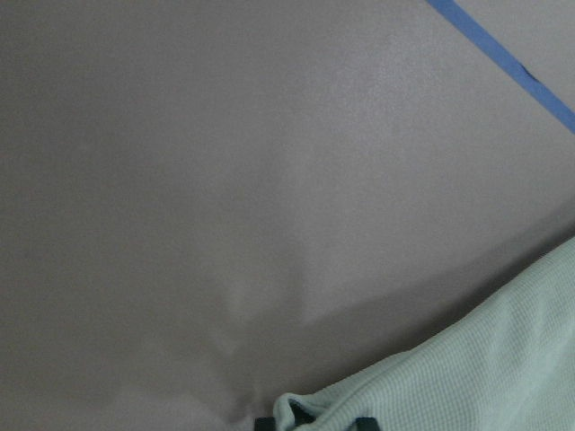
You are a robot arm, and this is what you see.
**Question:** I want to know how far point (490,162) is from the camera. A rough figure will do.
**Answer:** 207 millimeters

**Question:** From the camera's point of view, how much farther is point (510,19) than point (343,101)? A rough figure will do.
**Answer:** 32 millimeters

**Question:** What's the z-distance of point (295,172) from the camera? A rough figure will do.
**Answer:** 171 millimeters

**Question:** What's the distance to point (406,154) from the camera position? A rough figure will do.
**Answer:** 190 millimeters

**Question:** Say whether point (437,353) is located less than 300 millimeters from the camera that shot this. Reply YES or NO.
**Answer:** YES

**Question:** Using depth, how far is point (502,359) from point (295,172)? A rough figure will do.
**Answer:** 120 millimeters

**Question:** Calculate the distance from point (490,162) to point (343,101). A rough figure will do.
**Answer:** 85 millimeters

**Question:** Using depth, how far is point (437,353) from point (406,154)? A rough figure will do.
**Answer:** 86 millimeters

